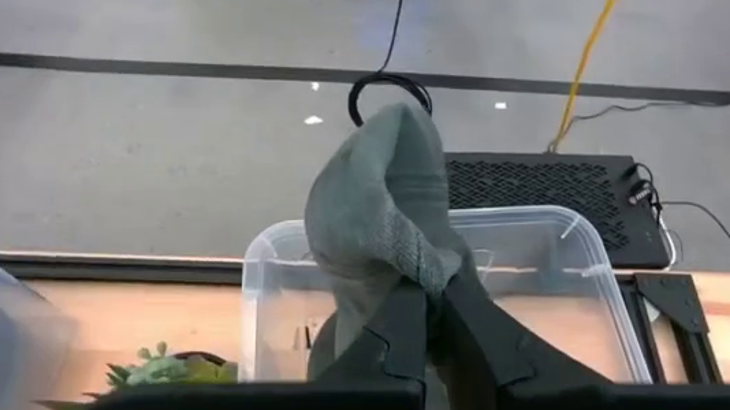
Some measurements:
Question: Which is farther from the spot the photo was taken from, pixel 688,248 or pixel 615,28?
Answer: pixel 615,28

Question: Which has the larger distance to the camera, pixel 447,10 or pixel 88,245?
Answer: pixel 447,10

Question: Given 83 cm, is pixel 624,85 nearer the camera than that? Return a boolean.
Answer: False

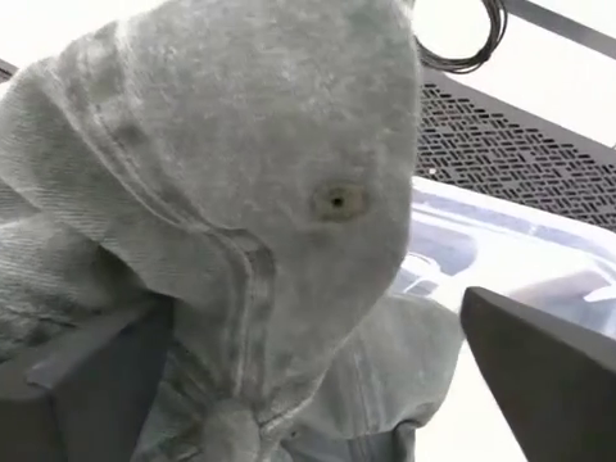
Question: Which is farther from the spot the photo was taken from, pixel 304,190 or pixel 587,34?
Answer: pixel 587,34

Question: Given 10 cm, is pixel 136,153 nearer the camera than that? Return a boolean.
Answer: True

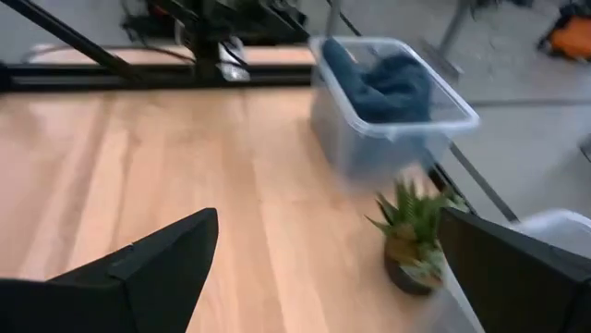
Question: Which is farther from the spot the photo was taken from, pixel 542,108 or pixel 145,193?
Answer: pixel 542,108

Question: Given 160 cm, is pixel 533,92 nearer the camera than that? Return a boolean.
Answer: False

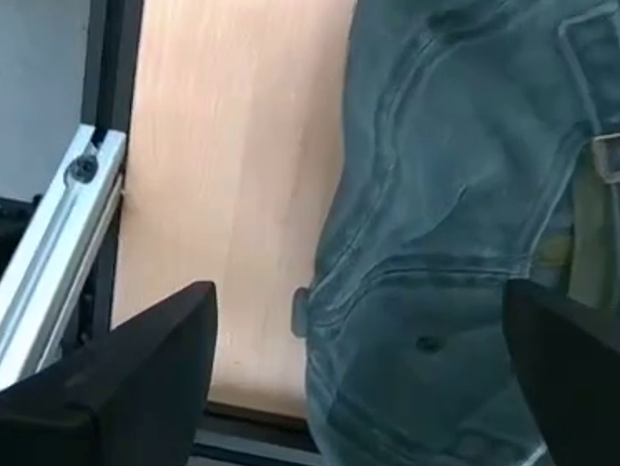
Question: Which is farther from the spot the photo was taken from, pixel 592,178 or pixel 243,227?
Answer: pixel 243,227

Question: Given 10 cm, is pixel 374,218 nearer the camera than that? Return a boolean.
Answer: False

